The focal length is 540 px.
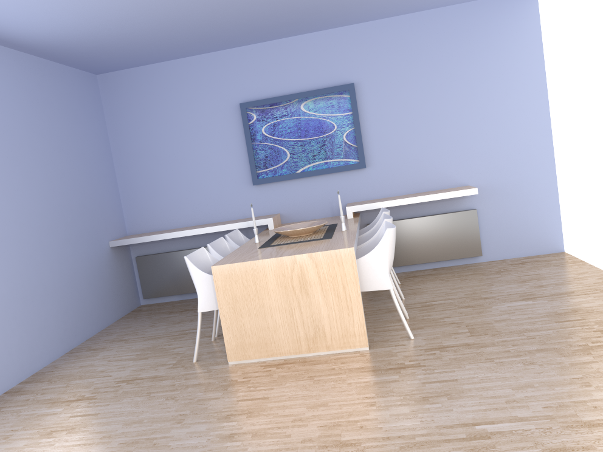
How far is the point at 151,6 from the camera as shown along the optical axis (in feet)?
13.6

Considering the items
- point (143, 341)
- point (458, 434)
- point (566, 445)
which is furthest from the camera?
point (143, 341)

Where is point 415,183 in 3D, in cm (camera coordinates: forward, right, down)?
(580, 122, -45)

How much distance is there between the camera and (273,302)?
3.73m

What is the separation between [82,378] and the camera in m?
4.03

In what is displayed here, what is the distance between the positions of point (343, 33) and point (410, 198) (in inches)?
75.0

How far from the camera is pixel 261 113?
19.2 ft

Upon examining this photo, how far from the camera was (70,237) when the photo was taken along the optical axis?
511 cm

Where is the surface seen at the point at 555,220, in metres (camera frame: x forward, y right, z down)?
(5.67, 2.67, -0.06)

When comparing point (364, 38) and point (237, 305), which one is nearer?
point (237, 305)

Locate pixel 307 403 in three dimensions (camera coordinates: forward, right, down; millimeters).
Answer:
(2999, 32, 987)

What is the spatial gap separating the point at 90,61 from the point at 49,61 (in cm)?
40

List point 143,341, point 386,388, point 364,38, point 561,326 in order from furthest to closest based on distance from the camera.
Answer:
point 364,38
point 143,341
point 561,326
point 386,388

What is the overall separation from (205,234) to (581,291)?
3.84 m

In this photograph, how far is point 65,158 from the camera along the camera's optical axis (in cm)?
522

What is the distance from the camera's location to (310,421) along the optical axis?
277 centimetres

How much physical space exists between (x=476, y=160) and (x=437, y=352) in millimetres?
2866

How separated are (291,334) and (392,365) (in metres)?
0.76

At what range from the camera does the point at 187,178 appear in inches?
241

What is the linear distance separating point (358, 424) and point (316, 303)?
1134 millimetres

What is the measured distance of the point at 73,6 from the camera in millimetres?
3887

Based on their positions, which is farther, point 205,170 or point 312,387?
point 205,170

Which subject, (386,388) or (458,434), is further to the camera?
(386,388)
